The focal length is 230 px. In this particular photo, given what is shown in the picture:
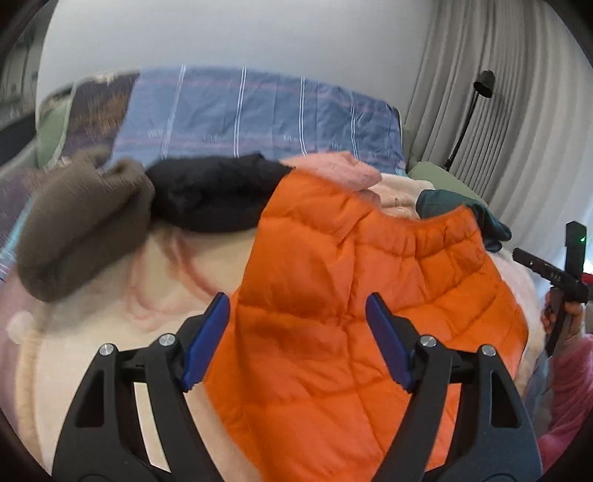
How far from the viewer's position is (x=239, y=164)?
340 millimetres

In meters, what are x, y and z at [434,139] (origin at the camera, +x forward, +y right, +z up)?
(1.306, 0.967, 0.685)

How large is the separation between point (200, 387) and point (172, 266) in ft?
0.541

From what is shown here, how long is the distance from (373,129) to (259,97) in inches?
26.14

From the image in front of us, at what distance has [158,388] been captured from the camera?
1.78 inches

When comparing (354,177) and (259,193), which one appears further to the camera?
(354,177)

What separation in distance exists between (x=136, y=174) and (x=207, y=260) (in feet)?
0.524

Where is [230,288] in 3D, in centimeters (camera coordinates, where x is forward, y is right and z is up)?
(26.3, -8.2, -6.4)

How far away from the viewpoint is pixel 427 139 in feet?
4.516

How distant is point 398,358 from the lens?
0.068m

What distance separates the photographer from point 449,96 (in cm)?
107.5

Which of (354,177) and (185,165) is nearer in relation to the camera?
(185,165)

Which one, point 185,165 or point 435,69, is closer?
point 185,165

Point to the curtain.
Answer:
(519,111)

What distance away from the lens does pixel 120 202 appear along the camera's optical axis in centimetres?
23.4

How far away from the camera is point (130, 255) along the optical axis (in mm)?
265

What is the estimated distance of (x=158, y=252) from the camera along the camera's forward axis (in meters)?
0.282

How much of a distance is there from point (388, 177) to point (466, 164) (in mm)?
782
